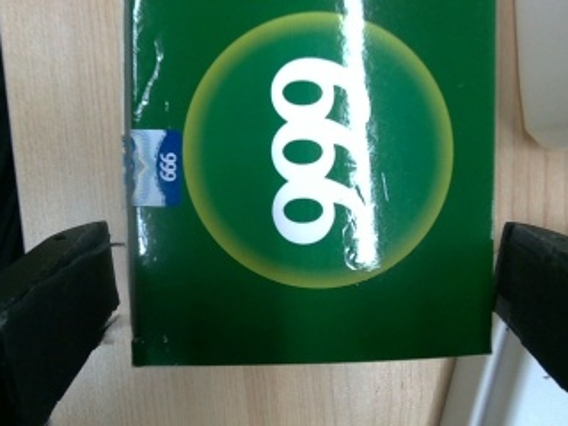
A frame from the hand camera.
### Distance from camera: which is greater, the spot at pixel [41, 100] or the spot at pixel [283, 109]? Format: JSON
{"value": "spot at pixel [41, 100]"}

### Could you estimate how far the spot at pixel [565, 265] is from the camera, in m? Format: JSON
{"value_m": 0.071}

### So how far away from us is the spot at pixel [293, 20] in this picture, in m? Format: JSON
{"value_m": 0.075}

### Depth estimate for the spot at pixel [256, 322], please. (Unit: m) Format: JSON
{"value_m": 0.078}

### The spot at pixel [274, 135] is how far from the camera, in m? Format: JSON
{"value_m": 0.076}

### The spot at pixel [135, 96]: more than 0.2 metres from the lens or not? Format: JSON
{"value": false}

